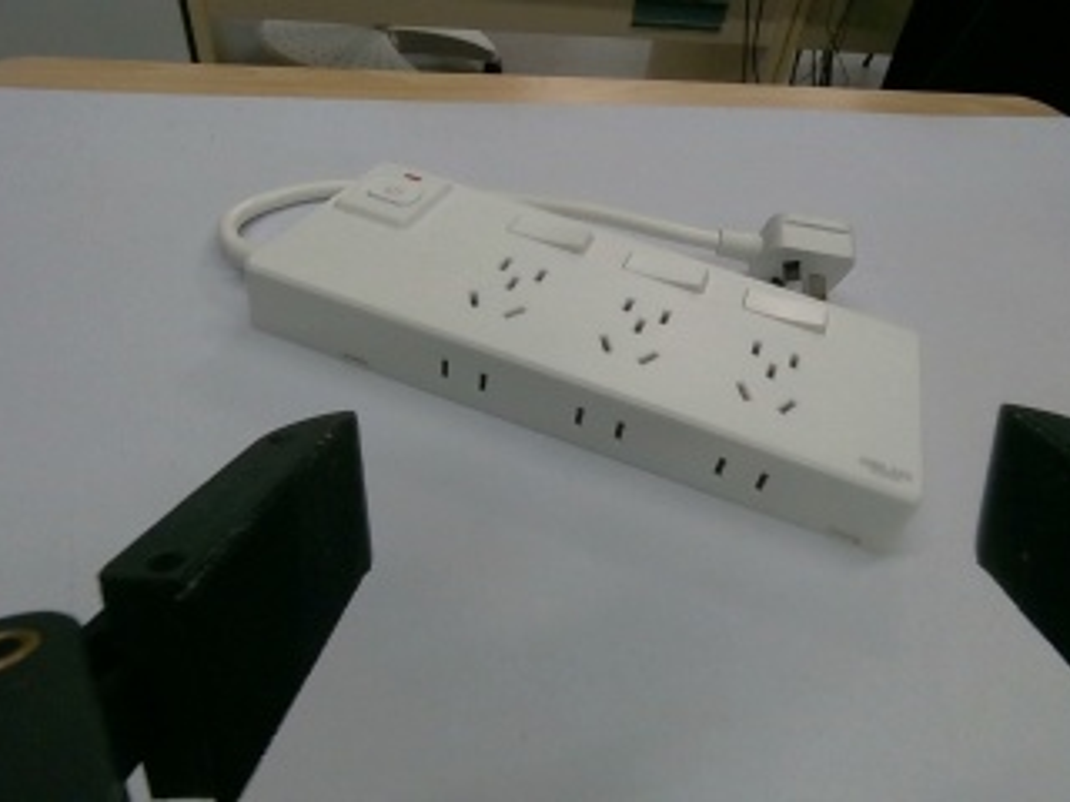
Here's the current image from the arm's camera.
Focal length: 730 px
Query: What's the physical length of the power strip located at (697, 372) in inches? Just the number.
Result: 8.3
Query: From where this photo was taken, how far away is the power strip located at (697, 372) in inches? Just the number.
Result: 8.8
